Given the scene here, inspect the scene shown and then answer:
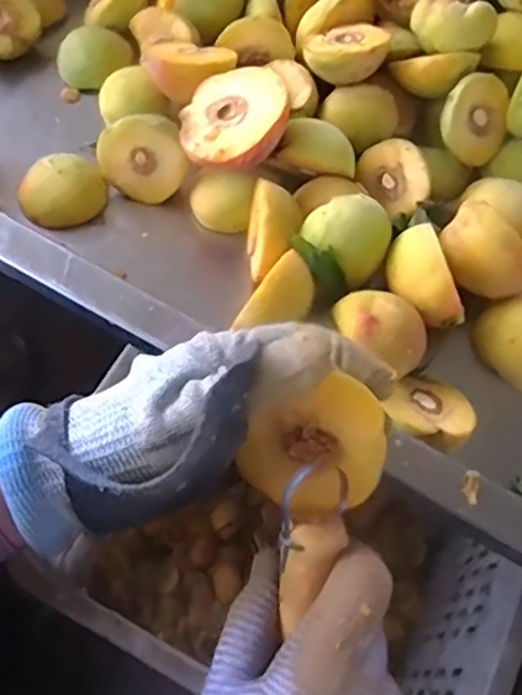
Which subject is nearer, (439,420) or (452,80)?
(439,420)

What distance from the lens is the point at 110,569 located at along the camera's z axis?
0.715 metres

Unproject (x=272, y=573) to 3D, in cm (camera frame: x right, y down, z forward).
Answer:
(0.5, 9.5, 29.2)

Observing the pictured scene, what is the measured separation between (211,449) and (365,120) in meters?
0.310

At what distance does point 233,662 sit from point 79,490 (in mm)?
92

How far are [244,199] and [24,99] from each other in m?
0.232

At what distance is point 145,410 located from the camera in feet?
0.889

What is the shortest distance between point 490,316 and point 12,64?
422 millimetres

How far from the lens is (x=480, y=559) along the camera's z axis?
0.616 metres

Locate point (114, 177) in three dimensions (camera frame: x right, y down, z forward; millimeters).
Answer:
(-102, -118, 477)

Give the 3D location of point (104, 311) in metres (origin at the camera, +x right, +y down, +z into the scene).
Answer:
(-0.089, -0.020, 0.389)

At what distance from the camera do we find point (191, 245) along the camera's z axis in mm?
503

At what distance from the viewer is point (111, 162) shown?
1.537 feet

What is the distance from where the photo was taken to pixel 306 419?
29.8 cm

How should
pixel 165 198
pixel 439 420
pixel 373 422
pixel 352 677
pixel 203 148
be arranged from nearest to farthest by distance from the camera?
pixel 352 677 < pixel 373 422 < pixel 439 420 < pixel 203 148 < pixel 165 198

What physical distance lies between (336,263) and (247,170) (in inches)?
3.54

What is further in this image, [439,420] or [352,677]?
[439,420]

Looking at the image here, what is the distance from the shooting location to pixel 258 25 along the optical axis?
507mm

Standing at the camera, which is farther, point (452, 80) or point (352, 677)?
point (452, 80)

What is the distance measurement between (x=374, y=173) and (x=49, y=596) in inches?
14.33

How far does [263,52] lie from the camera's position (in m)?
0.508

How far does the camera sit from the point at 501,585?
0.546 metres

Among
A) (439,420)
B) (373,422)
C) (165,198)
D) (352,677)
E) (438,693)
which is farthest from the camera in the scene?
(438,693)
